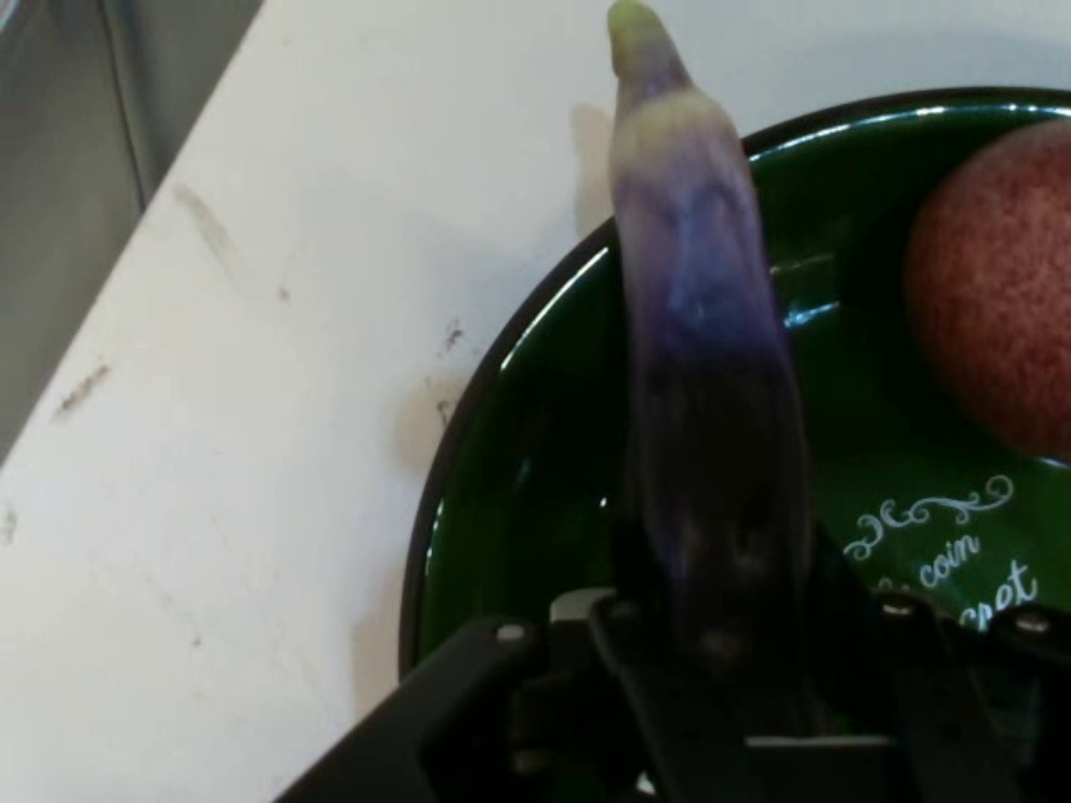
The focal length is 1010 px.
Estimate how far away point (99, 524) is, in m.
0.264
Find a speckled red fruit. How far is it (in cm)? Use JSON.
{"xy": [988, 268], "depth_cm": 17.8}
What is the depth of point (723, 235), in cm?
16.5
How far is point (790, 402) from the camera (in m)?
0.163
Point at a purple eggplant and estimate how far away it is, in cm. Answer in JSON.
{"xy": [720, 447], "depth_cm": 16.0}
